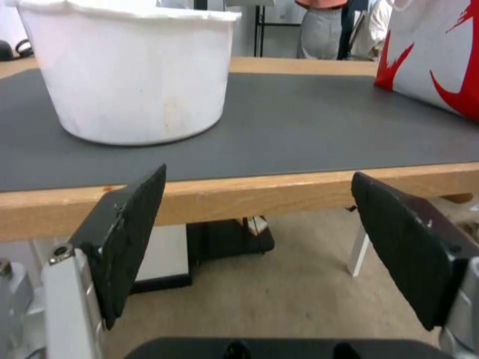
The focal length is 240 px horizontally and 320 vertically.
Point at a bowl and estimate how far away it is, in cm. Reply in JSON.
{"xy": [130, 69], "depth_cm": 21.0}
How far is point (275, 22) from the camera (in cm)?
266.2
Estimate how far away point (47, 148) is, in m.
0.241
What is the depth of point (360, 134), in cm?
31.9
